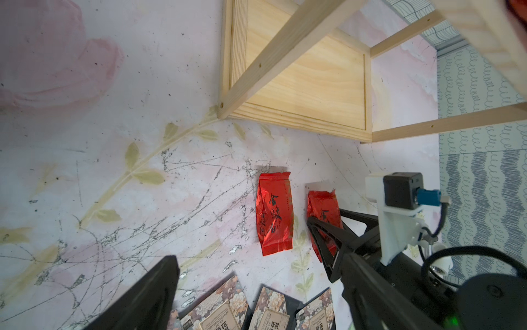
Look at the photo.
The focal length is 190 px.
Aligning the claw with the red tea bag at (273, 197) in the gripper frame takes 1.8 centimeters to the right and 6.8 centimeters down.
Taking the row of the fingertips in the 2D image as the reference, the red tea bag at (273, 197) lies above it.
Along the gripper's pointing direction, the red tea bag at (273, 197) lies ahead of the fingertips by 14.2 centimeters.
